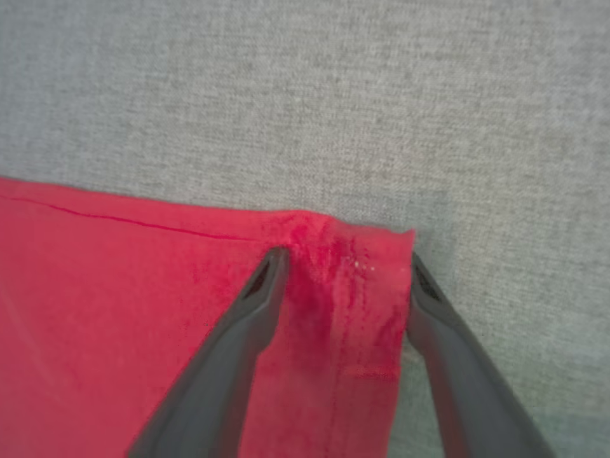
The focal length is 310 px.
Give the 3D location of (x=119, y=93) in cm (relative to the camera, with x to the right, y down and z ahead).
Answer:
(-6.4, -4.7, 11.0)

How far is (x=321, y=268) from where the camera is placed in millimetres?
95

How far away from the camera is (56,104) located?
0.12 meters

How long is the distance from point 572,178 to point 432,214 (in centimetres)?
3.8

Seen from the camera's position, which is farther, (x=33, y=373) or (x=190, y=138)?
(x=33, y=373)

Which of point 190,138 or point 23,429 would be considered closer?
point 190,138

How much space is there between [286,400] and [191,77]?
0.11 m

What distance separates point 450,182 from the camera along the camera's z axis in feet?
0.28

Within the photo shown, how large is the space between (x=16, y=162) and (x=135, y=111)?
6.1 centimetres

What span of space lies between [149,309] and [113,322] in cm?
1.7

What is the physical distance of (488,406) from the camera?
56 millimetres

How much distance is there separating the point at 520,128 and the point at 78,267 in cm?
15.5

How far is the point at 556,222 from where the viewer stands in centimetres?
7.9

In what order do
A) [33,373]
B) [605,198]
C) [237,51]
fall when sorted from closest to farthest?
[605,198], [237,51], [33,373]

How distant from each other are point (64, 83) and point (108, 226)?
0.06m

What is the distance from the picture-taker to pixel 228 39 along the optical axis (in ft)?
0.32

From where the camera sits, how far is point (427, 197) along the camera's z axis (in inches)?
3.44

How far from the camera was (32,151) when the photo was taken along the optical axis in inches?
4.88

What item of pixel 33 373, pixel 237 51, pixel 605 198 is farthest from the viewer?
pixel 33 373

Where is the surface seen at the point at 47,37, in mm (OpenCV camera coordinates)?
(-95, -71, 117)

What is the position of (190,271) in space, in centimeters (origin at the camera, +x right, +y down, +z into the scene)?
(-3.9, 1.4, 10.9)

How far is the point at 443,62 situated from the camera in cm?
8.3

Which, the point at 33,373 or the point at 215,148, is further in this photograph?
the point at 33,373
